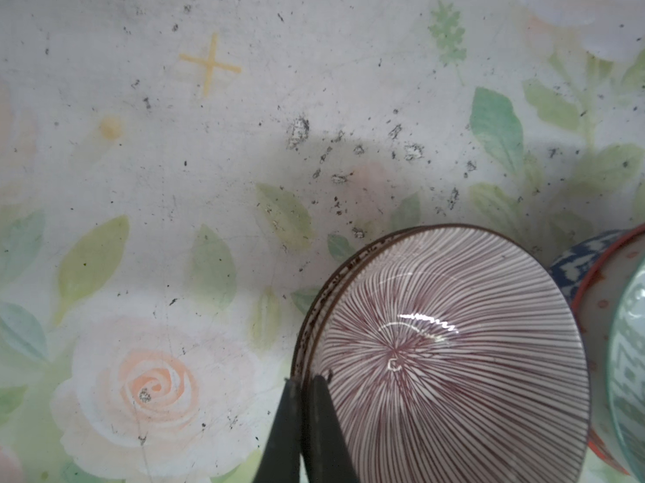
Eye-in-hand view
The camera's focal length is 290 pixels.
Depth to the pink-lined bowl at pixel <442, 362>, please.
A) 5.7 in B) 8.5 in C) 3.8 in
A
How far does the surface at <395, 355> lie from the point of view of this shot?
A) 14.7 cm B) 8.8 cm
A
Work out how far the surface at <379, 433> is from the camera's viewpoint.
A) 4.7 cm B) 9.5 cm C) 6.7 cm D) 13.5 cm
D
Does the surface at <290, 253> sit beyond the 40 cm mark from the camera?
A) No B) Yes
A
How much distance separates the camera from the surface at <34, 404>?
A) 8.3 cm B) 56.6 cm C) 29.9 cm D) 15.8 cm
D
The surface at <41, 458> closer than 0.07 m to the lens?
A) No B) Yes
A
